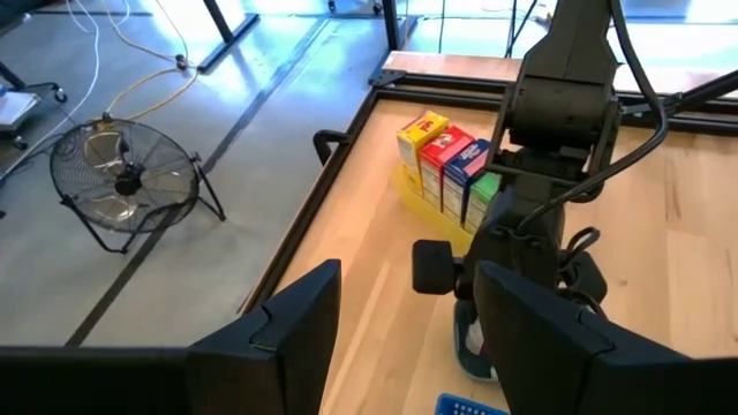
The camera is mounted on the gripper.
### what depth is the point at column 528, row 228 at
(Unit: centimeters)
Approx. 24.2 cm

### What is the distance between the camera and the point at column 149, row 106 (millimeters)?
Approx. 2538 mm

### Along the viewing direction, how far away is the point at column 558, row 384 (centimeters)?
Approx. 6.6 cm

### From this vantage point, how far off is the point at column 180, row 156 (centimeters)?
Approx. 162.1 cm

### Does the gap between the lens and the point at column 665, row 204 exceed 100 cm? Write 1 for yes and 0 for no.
0

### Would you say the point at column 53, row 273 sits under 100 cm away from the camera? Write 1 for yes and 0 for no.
0

